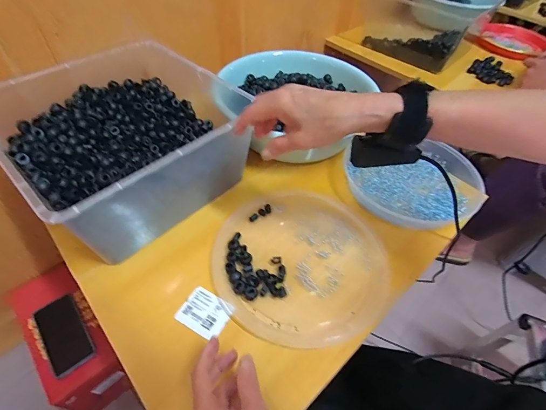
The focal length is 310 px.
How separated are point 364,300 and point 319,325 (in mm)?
72

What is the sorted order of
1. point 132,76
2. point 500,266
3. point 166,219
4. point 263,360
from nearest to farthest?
point 263,360, point 166,219, point 132,76, point 500,266

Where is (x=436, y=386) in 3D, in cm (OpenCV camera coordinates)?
(23.7, 26.3, 44.3)

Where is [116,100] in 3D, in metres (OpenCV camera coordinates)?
(-0.269, -0.180, 0.526)

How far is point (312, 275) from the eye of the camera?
41.4 centimetres

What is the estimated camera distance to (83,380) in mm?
598

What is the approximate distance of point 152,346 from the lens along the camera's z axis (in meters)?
0.350

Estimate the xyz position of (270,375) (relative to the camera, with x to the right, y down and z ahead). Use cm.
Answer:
(-0.3, 18.6, 33.3)

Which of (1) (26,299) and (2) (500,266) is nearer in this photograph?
(1) (26,299)

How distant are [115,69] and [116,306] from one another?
15.95 inches

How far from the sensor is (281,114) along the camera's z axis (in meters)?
0.305

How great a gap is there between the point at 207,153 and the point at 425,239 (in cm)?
36.5

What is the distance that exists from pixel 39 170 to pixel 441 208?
587 mm

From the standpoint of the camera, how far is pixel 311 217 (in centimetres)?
48.0

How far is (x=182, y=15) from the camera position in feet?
2.077

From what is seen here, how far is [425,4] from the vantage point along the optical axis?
3.188 feet

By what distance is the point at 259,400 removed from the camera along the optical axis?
0.871ft

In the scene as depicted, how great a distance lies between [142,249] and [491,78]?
92.9 centimetres

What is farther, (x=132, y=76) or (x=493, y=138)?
(x=132, y=76)

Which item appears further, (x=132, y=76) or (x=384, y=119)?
(x=132, y=76)

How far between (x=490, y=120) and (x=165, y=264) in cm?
40.4

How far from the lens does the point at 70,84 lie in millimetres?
511

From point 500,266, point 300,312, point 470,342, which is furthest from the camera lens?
point 500,266
